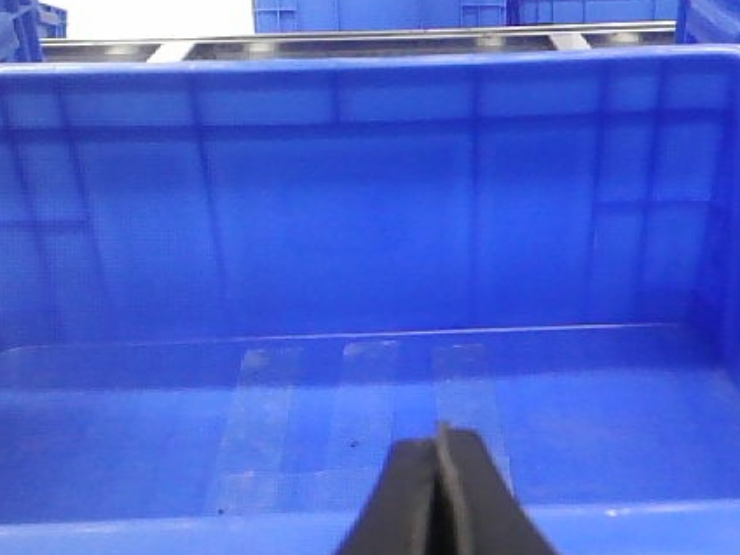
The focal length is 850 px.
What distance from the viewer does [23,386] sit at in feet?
1.486

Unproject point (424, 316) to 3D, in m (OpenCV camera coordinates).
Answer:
(0.030, 0.021, 0.464)

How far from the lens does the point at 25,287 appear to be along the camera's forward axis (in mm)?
466

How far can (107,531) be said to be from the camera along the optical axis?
15.2 centimetres

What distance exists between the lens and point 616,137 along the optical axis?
411 millimetres

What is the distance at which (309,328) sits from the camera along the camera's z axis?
18.49 inches

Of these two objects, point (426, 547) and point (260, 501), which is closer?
point (426, 547)

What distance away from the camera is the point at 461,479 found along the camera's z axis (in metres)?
0.098

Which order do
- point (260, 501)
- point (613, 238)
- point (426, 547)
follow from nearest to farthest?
1. point (426, 547)
2. point (260, 501)
3. point (613, 238)

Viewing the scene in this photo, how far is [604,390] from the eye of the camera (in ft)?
1.366

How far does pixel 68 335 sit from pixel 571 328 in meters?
0.273

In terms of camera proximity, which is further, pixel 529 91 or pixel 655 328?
pixel 655 328

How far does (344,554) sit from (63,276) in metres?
0.409

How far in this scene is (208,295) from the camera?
46.2cm

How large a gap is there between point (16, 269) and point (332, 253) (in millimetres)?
164

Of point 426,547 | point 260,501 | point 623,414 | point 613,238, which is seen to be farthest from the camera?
point 613,238

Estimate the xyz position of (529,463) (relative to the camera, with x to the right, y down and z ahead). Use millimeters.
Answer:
(71, 82, 376)

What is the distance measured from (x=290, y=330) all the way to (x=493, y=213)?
12.8cm

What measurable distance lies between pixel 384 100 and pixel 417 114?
17 millimetres

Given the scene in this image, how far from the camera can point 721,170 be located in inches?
16.08

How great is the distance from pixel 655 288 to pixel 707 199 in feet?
0.185

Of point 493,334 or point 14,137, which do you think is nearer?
point 14,137

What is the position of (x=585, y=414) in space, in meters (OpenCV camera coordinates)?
(0.102, 0.065, 0.401)
